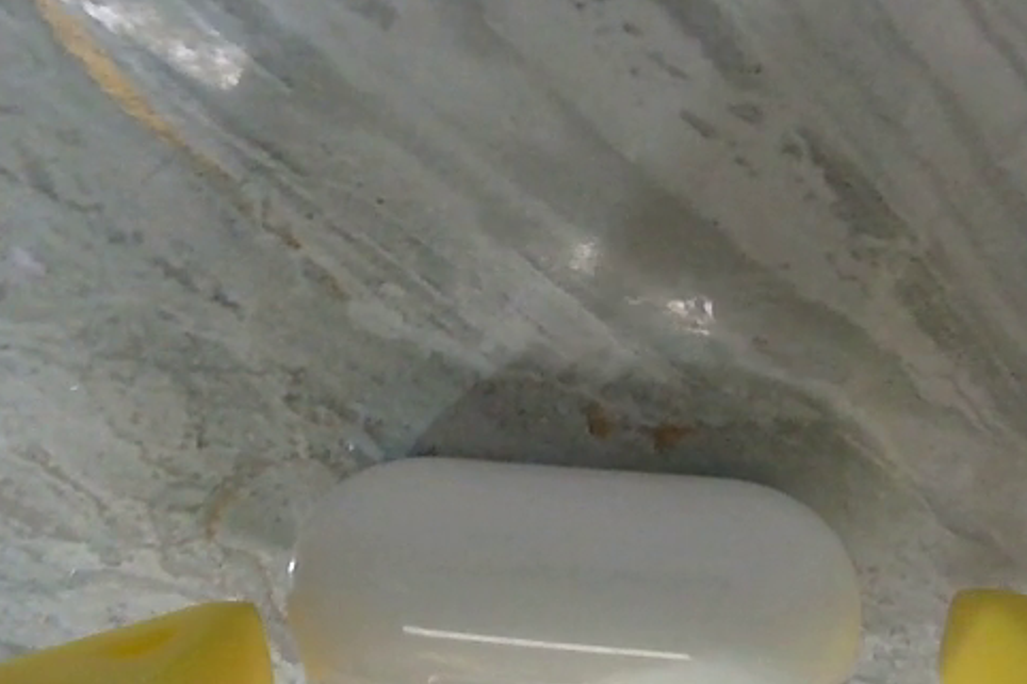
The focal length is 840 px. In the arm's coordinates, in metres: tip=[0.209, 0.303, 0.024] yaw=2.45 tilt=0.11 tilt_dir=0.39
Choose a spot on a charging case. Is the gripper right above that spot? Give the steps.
Charging case: at (574, 629)
Going straight down, the gripper lands at: (607, 637)
Gap right in the image ~ -0.003 m
Gap up in the image ~ 0.013 m
Image right, in the arm's axes = (cos(yaw), sin(yaw)) = (cos(2.45), sin(2.45)) = (-0.770, 0.638)
Image up, in the arm's axes = (-sin(yaw), cos(yaw)) = (-0.638, -0.770)
Move = gap right * image right + gap up * image up = -0.003 * (-0.770, 0.638) + 0.013 * (-0.638, -0.770) = (-0.006, -0.012) m
Goal = tip + move = (0.209, 0.303) + (-0.006, -0.012) = (0.203, 0.291) m
Length of the move = sqrt((-0.006)**2 + (-0.012)**2) = 0.013 m
Lined up (within 0.02 m)? 0.013 < 0.02, so yes
